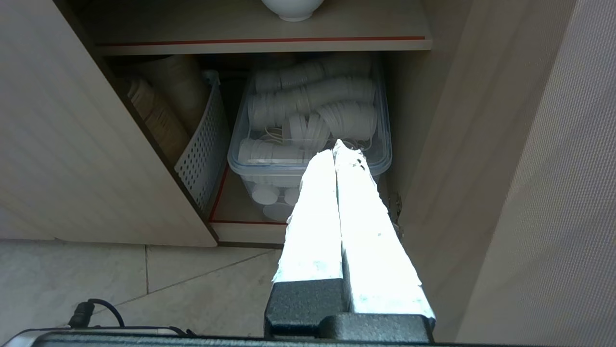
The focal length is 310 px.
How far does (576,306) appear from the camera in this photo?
0.624ft

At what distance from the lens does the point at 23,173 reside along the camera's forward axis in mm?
531

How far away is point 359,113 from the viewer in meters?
0.645

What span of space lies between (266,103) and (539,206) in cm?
55.5

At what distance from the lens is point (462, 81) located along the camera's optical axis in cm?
31.7

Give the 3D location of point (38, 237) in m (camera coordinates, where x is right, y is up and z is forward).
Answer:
(-0.676, -0.156, 0.766)

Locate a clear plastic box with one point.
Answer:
[379, 144]

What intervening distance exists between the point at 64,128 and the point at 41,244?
1.958 ft

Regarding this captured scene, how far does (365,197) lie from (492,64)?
0.240 metres

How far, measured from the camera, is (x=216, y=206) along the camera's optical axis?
2.550 ft

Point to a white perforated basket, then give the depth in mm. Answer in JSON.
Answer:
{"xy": [202, 149], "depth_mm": 690}

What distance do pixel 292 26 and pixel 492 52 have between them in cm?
29.0

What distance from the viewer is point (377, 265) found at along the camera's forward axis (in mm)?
75

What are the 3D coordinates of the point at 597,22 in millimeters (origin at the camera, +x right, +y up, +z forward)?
(156, 82, 165)

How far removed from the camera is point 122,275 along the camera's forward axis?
75.9cm

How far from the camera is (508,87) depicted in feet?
0.795

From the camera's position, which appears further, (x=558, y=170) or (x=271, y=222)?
(x=271, y=222)

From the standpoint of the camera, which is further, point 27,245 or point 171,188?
point 27,245

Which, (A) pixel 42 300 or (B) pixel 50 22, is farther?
(A) pixel 42 300
